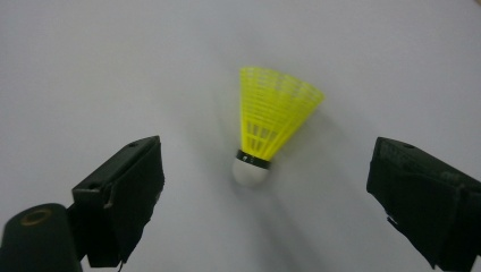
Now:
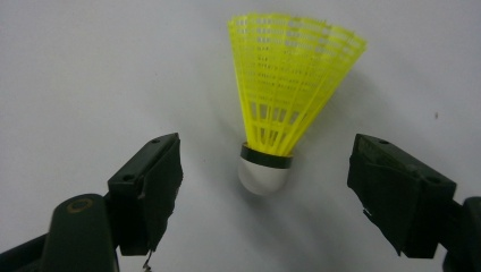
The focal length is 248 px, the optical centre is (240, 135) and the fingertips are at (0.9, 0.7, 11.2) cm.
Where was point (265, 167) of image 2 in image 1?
[253, 166]
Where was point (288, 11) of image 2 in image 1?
[278, 70]
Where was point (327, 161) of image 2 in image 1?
[296, 171]
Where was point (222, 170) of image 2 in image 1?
[219, 166]
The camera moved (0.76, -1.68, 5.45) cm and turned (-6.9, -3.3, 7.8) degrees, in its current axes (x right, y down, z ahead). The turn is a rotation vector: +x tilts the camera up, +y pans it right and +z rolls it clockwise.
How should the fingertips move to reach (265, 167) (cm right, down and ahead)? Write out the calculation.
Match in image 1: (253, 166)
Lens distortion: small
Without the rotation = (253, 166) rotated by (6.9, 3.3, -7.8) degrees = (269, 133)
Shift in y = 133 - 167 = -34 px
Pixels from centre = 133 - 135 = -2 px
Depth = (focal length · move down - pixels from centre · move ahead) / shift = (248 · (-1.68) - (-2) · 5.45) / (-34) = (-416.64 - (-10.9)) / (-34) = -405.74 / (-34) = 11.9 cm
Right of the camera = (x - centre x) · depth / focal length = (265 - 240) · 11.9 / 248 = 1.2 cm
Down from the camera = (y - centre y) · depth / focal length = (167 - 135) · 11.9 / 248 = 1.5 cm
Offset = (right, down, depth) - fingertips = (1.2, 1.5, 11.9) - (0.9, 0.7, 11.2) = (0.3, 0.8, 0.7) cm
Between the fingers? maybe
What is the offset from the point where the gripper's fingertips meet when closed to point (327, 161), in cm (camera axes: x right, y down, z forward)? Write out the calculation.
Match in image 1: (296, 171)
Lens distortion: small
Without the rotation = (296, 171) rotated by (6.9, 3.3, -7.8) degrees = (313, 132)
Shift in y = 132 - 161 = -29 px
Pixels from centre = 132 - 135 = -3 px
Depth = (focal length · move down - pixels from centre · move ahead) / shift = (248 · (-1.68) - (-3) · 5.45) / (-29) = (-416.64 - (-16.35)) / (-29) = -400.29 / (-29) = 13.8 cm
Right of the camera = (x - centre x) · depth / focal length = (327 - 240) · 13.8 / 248 = 4.8 cm
Down from the camera = (y - centre y) · depth / focal length = (161 - 135) · 13.8 / 248 = 1.4 cm
Offset = (right, down, depth) - fingertips = (4.8, 1.4, 13.8) - (0.9, 0.7, 11.2) = (3.9, 0.7, 2.6) cm
Between the fingers? no
